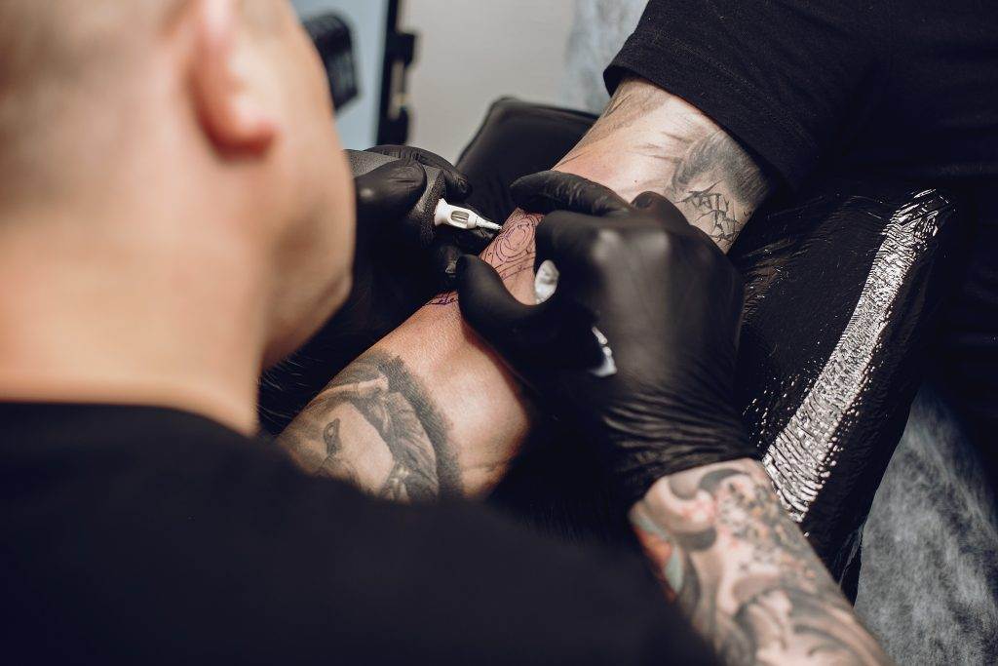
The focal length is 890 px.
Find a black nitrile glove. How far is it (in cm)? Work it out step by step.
Position in the image: (634, 319)
Endpoints: (527, 177), (707, 462)
Span in the image = √((707 − 527)² + (462 − 177)²) = 337 px
Real span ≈ 18.0 cm
Depth = focal length × real span ÷ span in the image = 890 × 18.0 ÷ 337 = 47.5 cm
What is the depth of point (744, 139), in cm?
53.6
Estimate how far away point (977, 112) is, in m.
0.531
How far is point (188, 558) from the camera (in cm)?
31.1
